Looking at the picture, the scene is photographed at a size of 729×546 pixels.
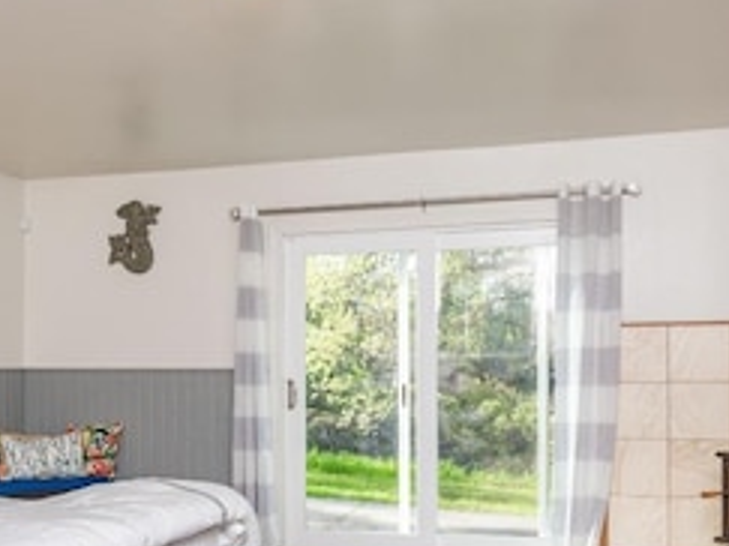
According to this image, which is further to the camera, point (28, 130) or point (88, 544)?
point (28, 130)

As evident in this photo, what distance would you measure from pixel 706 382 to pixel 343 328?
2.02 meters

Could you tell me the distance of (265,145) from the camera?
16.9 feet

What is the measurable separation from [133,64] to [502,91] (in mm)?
1614

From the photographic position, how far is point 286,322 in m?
5.56

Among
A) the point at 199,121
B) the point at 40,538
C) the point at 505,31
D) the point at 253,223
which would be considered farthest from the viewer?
the point at 253,223

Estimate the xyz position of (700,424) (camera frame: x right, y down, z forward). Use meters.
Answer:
(1.75, 0.81, 4.86)

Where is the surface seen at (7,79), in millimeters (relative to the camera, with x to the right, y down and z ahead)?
(-1511, -805, 3849)

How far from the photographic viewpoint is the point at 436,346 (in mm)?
5286

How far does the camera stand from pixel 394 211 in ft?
17.6

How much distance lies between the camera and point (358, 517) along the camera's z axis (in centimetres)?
539

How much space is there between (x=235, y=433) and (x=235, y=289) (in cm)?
88

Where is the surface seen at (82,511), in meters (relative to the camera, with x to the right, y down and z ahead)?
(-0.93, 0.79, 2.88)

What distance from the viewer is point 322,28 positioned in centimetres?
338

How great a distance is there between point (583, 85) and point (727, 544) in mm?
2085

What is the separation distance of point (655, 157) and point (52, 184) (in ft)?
12.1

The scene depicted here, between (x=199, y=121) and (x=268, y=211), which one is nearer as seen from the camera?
(x=199, y=121)

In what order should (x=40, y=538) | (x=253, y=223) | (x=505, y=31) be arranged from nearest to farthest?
(x=40, y=538), (x=505, y=31), (x=253, y=223)

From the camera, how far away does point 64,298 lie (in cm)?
586

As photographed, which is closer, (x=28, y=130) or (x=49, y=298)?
(x=28, y=130)

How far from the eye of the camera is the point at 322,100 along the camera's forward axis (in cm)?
430

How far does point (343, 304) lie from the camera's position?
5.48 m

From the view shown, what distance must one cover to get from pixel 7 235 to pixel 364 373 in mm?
2457
